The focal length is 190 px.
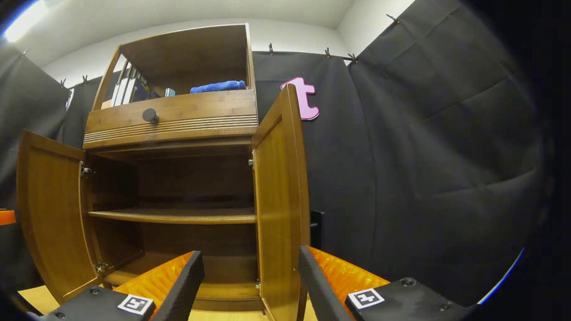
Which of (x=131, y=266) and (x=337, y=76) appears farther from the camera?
(x=337, y=76)

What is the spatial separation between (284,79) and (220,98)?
662 millimetres

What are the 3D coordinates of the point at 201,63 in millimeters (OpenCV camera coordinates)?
(-344, -518, 678)

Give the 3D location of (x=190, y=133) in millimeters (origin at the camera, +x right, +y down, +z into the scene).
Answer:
(-232, -80, 421)

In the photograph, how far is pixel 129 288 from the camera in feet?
0.155

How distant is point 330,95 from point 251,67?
621mm

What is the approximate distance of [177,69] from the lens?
67.9 centimetres

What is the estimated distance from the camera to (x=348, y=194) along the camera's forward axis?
936mm

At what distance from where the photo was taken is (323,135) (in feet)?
3.222

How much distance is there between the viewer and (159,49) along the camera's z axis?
0.510 meters

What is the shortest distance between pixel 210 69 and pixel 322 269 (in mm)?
928

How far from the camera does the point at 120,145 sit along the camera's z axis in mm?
374

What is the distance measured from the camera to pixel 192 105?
43.7 cm

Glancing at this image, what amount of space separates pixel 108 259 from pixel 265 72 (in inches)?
50.28

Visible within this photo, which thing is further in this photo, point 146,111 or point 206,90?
point 206,90

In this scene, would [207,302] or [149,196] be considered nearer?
[207,302]

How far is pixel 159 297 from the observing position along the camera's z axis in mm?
51

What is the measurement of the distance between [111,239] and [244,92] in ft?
2.359

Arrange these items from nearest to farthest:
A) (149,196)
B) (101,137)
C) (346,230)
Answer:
(101,137)
(149,196)
(346,230)

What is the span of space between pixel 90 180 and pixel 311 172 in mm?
948

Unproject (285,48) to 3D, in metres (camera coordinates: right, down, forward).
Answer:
(0.057, -0.875, 1.057)

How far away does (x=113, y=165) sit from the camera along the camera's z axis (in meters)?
0.455

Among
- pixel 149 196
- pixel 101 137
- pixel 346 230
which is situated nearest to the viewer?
pixel 101 137
